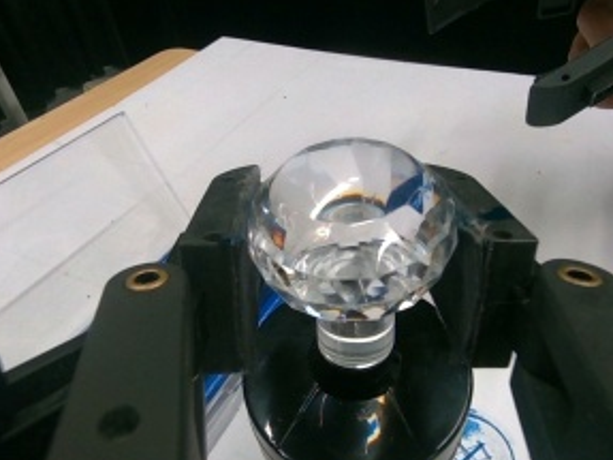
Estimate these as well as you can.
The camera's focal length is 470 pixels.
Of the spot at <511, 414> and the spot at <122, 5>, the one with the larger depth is the spot at <122, 5>.
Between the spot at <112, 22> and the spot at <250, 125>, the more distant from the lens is the spot at <112, 22>.
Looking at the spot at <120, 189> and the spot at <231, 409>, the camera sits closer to the spot at <231, 409>.
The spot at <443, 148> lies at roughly 39 centimeters from the camera.
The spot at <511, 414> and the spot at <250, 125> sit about 33 centimeters from each other.
